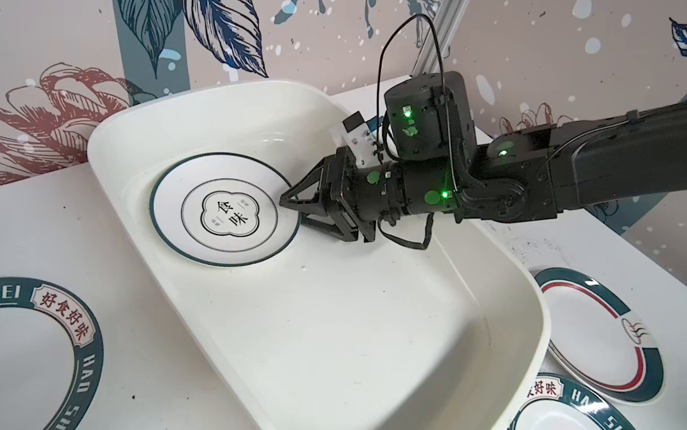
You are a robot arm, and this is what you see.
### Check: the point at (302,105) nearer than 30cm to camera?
no

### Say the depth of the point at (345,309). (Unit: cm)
~43cm

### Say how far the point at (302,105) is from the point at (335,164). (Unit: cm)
~18cm

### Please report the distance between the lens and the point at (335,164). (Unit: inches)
~17in

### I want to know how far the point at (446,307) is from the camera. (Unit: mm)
~477mm

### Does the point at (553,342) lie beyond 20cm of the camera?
yes

